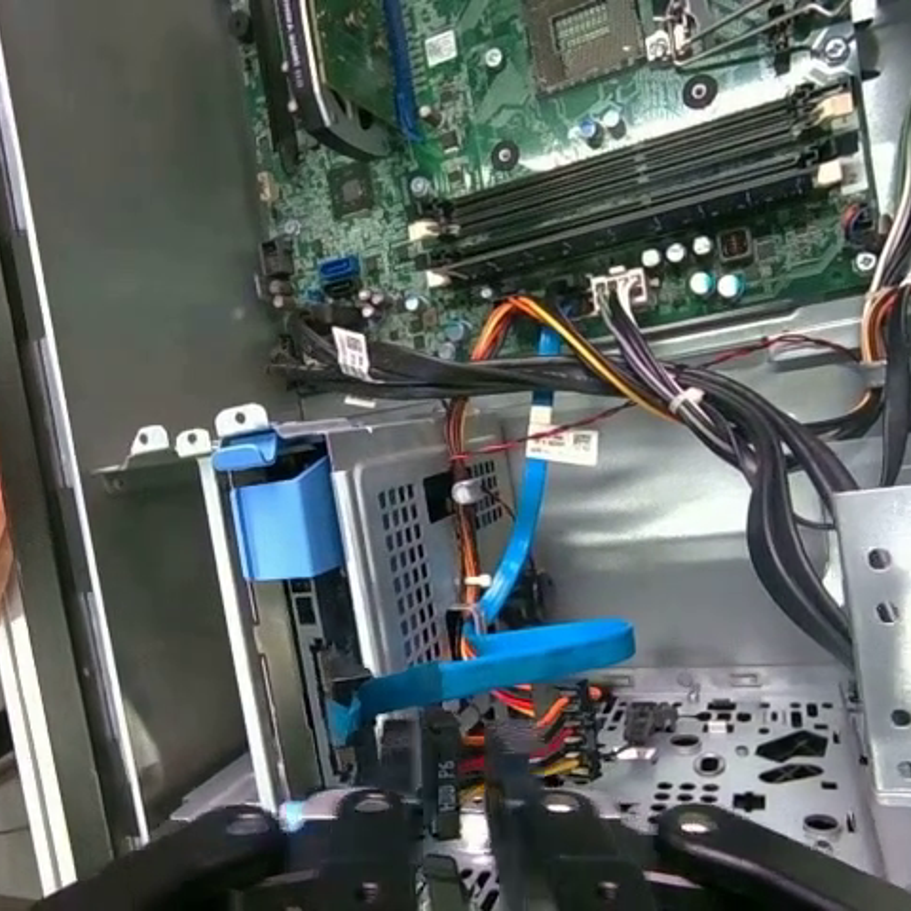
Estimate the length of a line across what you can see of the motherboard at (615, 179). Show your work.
Physical size ≈ 24.9 cm
Opposite edges: (259, 179), (868, 179)
Size in pixels = 868 - 259 = 609 px
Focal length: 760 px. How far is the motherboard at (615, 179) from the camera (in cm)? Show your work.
Depth = focal length × physical size / size in pixels = 760 × 24.9 / 609 = 31.1 cm
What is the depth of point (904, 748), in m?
0.139
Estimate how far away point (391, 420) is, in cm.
25.0
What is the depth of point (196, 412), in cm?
29.0
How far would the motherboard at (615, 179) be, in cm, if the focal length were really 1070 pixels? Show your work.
Depth = focal length × physical size / size in pixels = 1070 × 24.9 / 609 = 43.7 cm
